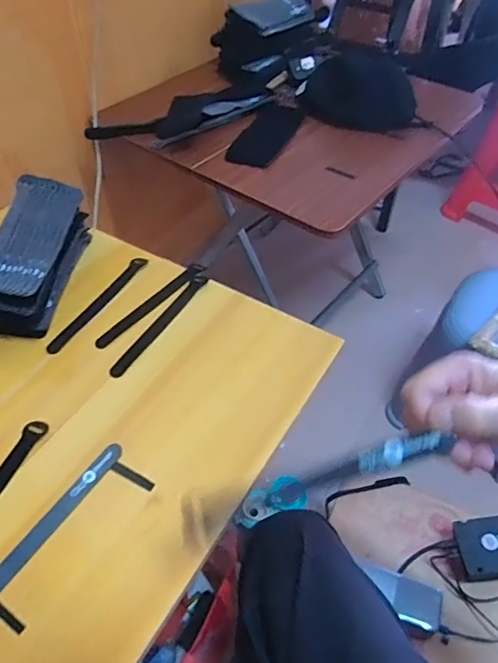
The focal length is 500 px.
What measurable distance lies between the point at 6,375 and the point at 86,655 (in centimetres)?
31.7

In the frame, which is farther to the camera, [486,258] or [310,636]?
[486,258]

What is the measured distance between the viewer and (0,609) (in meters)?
0.433

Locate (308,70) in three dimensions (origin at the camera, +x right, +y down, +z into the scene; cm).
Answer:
(12.1, -53.3, 102.2)

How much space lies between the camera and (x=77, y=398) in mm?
576

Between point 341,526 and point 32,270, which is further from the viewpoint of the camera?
point 341,526

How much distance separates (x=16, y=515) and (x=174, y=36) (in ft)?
3.123

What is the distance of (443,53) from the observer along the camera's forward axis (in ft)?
5.224

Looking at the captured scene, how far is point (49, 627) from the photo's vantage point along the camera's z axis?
0.426 m

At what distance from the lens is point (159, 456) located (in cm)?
53.4

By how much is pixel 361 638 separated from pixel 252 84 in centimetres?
96.7

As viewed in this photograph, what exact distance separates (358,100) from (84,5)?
50.1cm

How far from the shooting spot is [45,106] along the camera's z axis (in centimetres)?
86.6

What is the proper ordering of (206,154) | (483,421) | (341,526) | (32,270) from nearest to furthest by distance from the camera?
(483,421) → (32,270) → (341,526) → (206,154)

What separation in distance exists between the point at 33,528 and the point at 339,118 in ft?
2.707

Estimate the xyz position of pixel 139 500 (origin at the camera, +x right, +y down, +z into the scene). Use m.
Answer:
(-0.110, 0.169, 0.500)

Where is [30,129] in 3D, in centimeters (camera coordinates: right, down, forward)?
(-37.8, -35.1, 86.8)

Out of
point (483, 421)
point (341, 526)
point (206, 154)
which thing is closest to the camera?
point (483, 421)

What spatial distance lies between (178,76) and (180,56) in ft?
0.126

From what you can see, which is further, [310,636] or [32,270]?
[32,270]

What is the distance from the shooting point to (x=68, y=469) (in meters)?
0.518

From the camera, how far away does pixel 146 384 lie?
23.19 inches

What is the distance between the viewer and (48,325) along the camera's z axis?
2.111 feet
